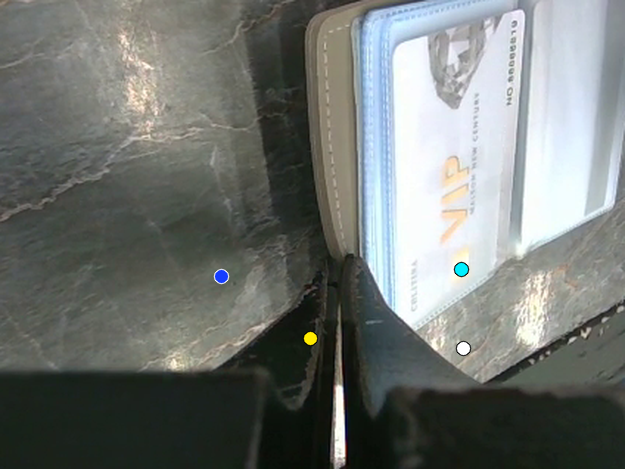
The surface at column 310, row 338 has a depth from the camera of 95 millimetres.
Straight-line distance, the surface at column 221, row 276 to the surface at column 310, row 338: 59 millimetres.
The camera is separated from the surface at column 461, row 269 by 184 millimetres.
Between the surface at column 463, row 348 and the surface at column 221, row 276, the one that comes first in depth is the surface at column 221, row 276.
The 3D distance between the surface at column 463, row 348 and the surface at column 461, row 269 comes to 53 millimetres.
